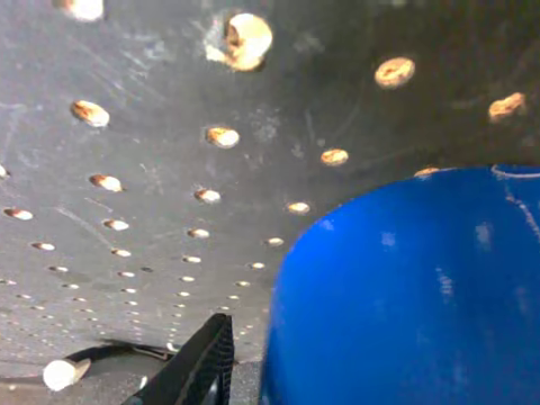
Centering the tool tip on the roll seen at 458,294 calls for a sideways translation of 3.0 centimetres right.
